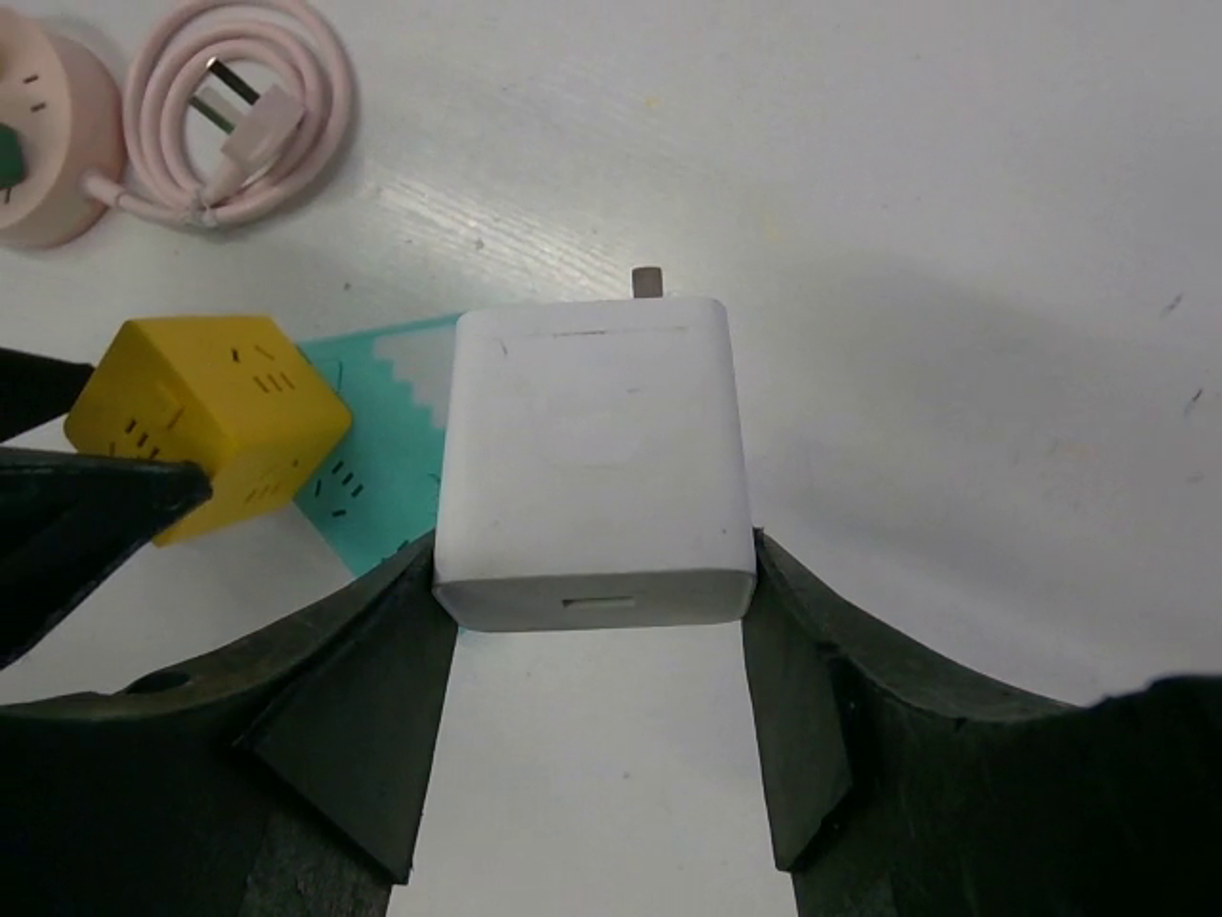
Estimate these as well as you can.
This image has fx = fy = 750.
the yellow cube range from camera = 25 centimetres
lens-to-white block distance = 13 centimetres
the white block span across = 5 centimetres
